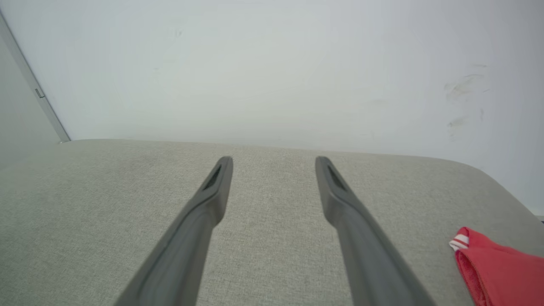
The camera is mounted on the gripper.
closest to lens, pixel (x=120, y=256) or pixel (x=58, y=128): Pixel (x=120, y=256).
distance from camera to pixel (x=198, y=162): 42.8 centimetres.
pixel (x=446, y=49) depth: 46.9 centimetres.
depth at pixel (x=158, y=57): 61.4 centimetres.
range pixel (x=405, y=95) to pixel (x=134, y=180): 64.9 centimetres.
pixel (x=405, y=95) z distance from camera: 53.1 centimetres.
